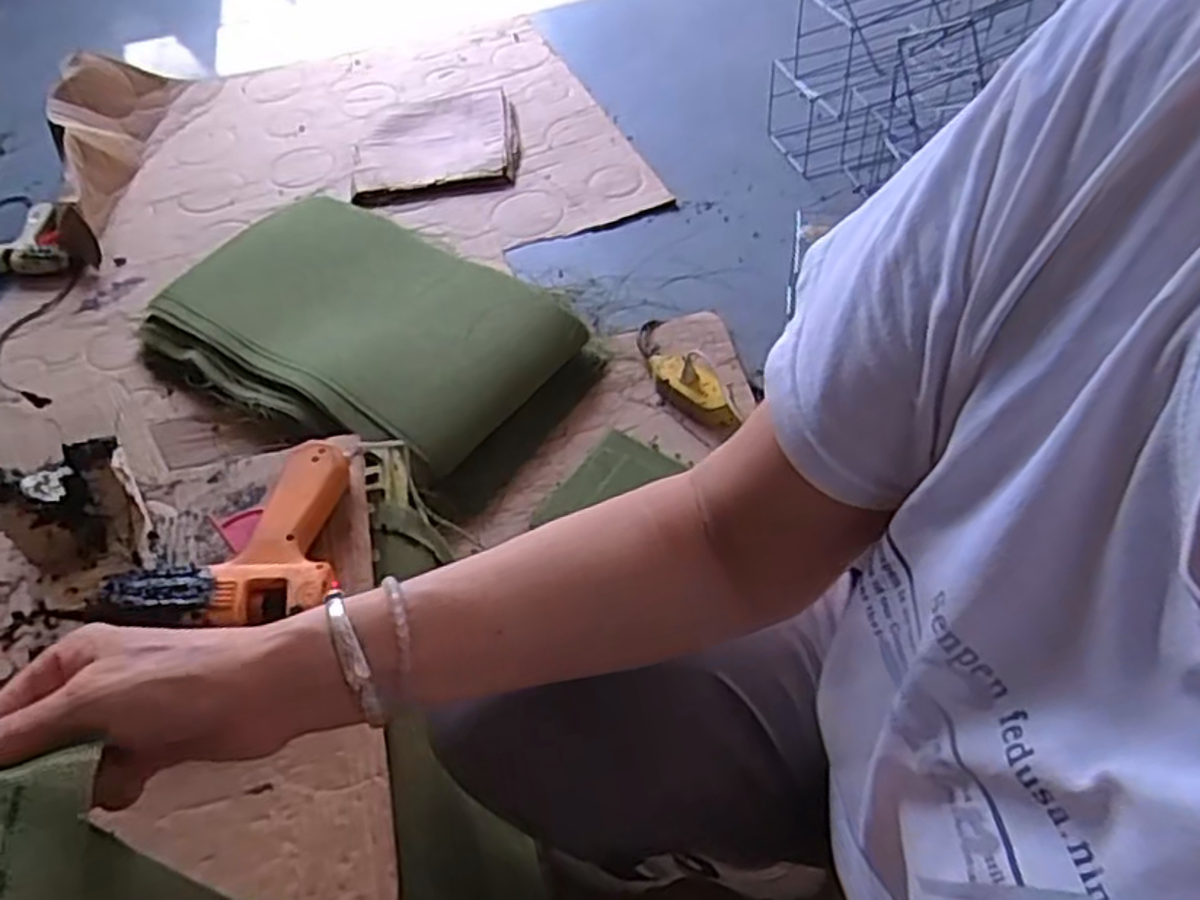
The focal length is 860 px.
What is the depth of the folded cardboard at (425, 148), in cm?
156.4
